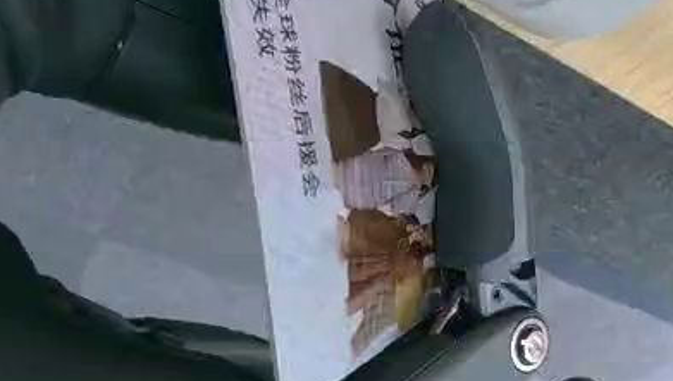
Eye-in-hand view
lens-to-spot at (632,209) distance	1550mm
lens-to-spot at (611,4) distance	150mm
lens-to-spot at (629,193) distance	1506mm
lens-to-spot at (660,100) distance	202mm
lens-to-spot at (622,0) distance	149mm
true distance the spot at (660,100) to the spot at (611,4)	64mm
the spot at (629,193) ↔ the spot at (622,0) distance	1470mm
